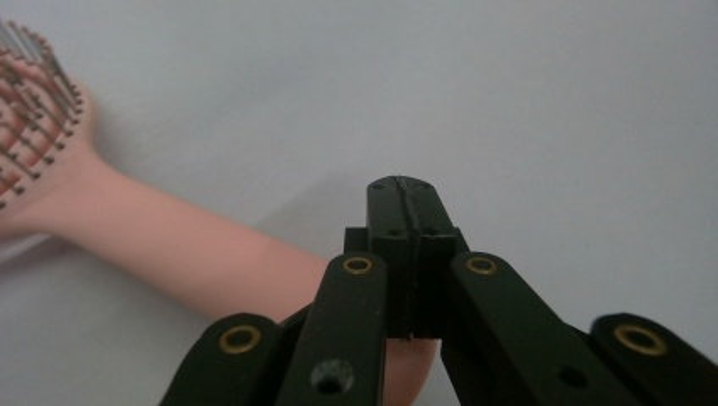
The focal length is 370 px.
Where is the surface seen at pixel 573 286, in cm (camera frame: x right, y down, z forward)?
(7.9, 3.1, 13.6)

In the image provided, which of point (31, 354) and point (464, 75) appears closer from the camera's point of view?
point (31, 354)

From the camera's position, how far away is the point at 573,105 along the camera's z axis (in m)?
0.175

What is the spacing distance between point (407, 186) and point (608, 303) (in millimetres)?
98

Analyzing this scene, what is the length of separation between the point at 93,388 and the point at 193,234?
0.163ft

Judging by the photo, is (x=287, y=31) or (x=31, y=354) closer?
(x=31, y=354)

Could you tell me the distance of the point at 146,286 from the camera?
107 millimetres

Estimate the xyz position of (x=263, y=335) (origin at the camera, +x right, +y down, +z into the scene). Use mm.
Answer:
(-15, 21, 57)

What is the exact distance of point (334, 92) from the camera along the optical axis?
149 mm

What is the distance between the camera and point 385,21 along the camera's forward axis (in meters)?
0.172

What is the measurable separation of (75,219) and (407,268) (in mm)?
79

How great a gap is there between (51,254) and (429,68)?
0.507 feet

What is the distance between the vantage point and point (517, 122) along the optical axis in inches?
6.42

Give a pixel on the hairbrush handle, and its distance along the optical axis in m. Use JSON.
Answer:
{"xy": [171, 246], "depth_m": 0.098}

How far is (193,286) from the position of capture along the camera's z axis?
0.282 ft

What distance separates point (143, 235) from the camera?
0.099 m

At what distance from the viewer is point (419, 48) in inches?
6.66

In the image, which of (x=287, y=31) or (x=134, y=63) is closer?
(x=134, y=63)
